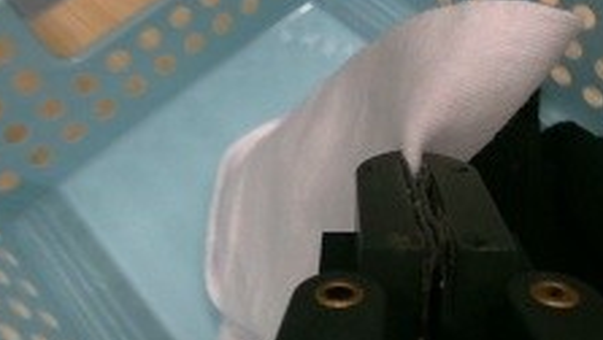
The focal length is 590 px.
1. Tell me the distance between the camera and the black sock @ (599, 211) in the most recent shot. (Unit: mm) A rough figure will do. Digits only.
181
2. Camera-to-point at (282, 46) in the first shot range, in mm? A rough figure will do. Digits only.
268
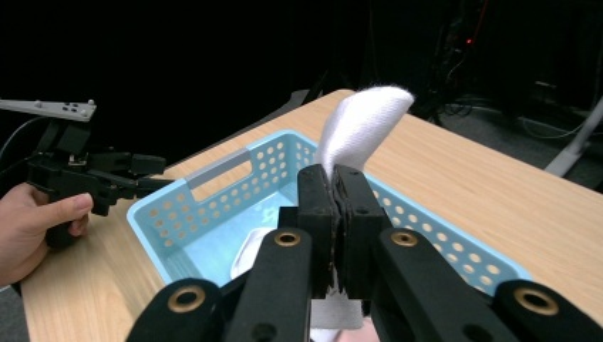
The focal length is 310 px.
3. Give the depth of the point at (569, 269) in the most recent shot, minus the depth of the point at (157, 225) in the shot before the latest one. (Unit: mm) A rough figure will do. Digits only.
85
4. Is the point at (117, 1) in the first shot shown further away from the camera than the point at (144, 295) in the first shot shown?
Yes
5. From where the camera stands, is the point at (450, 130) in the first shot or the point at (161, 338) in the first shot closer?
point at (450, 130) in the first shot
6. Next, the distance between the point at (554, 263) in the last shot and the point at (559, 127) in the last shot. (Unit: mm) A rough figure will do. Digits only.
1728
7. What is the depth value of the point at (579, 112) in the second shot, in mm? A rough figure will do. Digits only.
1573
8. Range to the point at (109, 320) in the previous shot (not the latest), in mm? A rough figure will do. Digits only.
220
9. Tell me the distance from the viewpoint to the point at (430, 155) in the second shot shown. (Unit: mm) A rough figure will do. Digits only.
475
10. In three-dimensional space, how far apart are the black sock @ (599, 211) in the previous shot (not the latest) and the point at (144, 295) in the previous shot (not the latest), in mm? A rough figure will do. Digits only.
162
